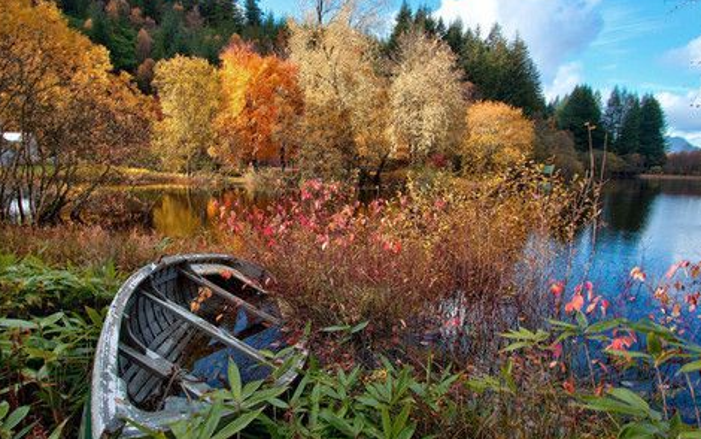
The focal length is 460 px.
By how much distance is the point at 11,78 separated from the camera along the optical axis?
9284 mm

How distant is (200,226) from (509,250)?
9.51m

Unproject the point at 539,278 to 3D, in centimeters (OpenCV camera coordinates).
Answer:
(219, 69, 548)

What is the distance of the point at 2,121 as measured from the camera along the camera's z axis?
32.3ft

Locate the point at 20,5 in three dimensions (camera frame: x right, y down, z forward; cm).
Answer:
(-807, -523, 1071)

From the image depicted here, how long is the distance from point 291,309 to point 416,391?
129 inches

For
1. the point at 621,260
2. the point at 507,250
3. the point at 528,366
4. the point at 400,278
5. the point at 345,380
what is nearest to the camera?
the point at 345,380

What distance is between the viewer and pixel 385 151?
77.6 feet

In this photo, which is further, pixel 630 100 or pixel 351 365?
pixel 630 100

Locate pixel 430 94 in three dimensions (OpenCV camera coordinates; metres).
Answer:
(3.82, -6.01, 22.35)

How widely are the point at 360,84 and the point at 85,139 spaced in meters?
14.6

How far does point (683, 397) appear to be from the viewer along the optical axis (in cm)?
429

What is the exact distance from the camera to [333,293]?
4.98 metres

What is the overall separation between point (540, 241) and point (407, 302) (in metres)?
1.91

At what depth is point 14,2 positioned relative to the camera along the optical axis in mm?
10504

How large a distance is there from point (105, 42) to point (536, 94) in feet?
163

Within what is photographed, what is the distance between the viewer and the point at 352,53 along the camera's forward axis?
22124mm

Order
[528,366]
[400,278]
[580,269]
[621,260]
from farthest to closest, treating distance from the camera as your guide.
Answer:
[621,260], [580,269], [400,278], [528,366]

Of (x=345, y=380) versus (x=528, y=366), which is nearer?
(x=345, y=380)

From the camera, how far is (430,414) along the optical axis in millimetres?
2038

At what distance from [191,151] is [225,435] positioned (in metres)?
29.3

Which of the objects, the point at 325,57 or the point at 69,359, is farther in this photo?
the point at 325,57

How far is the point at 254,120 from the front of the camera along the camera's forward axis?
1128 inches
